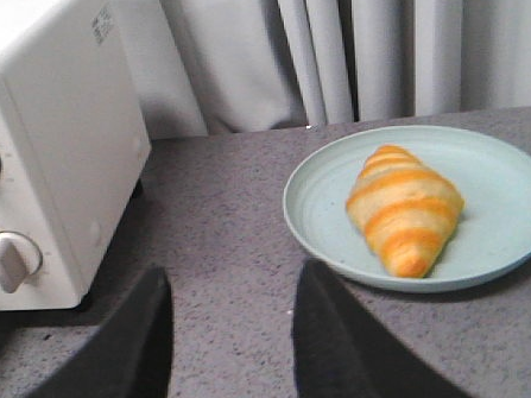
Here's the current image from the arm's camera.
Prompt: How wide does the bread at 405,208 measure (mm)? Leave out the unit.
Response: 79

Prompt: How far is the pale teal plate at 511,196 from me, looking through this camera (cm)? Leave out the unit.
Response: 45.8

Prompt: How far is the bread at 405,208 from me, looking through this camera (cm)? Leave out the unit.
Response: 41.4

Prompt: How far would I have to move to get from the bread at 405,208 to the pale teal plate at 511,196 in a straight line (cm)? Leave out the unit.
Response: 10.5

